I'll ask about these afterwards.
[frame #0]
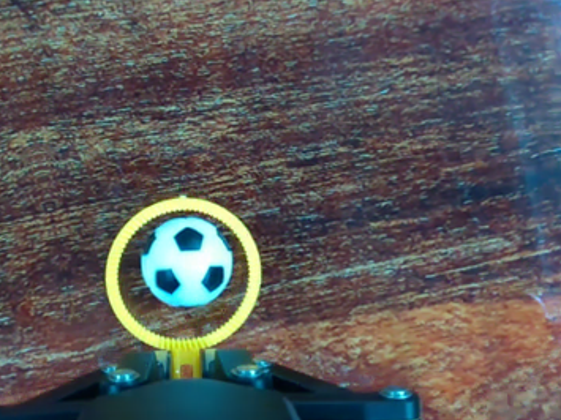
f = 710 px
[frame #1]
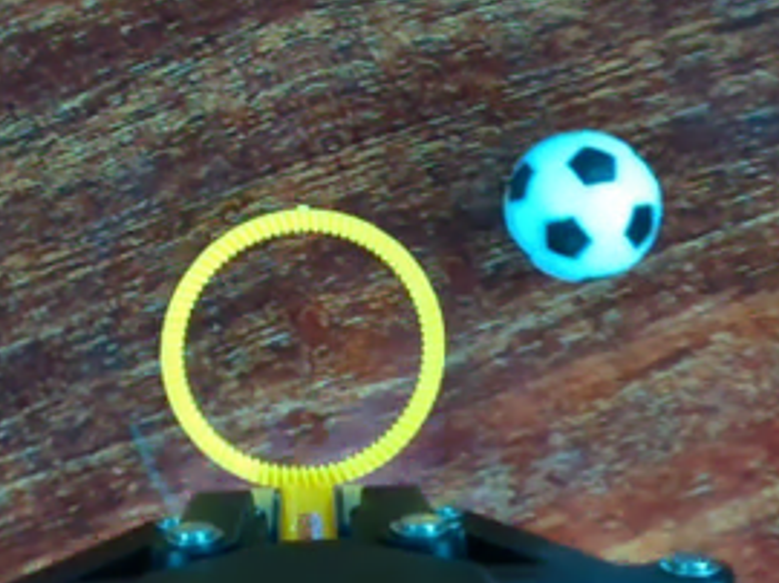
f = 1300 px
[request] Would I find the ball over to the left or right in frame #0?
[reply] Left.
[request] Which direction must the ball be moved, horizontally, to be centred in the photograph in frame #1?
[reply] Left.
